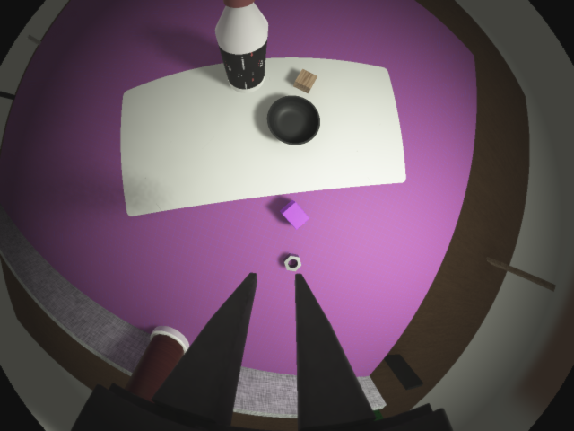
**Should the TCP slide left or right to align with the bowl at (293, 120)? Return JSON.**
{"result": "right"}

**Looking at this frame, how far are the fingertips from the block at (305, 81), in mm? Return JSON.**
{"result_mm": 293}

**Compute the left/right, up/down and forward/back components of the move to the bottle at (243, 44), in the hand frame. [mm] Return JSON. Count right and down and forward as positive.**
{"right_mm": -38, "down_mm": -213, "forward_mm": 76}

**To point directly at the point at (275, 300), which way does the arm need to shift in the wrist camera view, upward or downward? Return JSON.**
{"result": "down"}

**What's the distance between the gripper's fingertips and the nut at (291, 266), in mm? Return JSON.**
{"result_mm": 192}

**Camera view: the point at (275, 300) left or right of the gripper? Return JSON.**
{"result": "left"}

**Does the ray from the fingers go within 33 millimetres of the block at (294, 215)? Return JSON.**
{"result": true}

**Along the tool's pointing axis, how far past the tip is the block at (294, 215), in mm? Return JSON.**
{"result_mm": 155}

